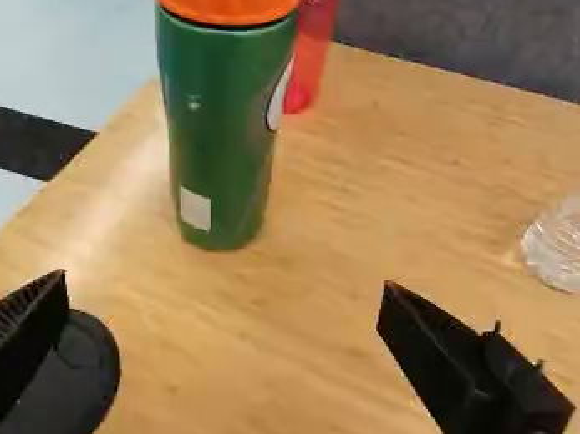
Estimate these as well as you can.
Operator: Tell me how far into the scene the pink bottle at (313,49) sits, measured from the camera. (in centimeters)
Robot: 38.4 centimetres
Operator: Tell me how far into the scene the black disc at (74,389) sits, measured from the camera. (in centimeters)
Robot: 23.5 centimetres
Operator: Tell me how far into the scene point (156,127) sits, measured from the camera. (in centimeters)
Robot: 39.7 centimetres
Operator: Tell me how far into the scene point (442,151) sits, measured from the camera. (in centimeters)
Robot: 43.5 centimetres
Operator: Tell me how far into the scene point (219,356) sits, measured from the camera. (in centimeters)
Robot: 26.9 centimetres
Operator: Tell me how far into the scene point (101,30) sits, measured from the camera. (in centimeters)
Robot: 172.4 centimetres
Operator: Who's farther from the camera here, point (102,29) or point (495,302)?
Robot: Point (102,29)
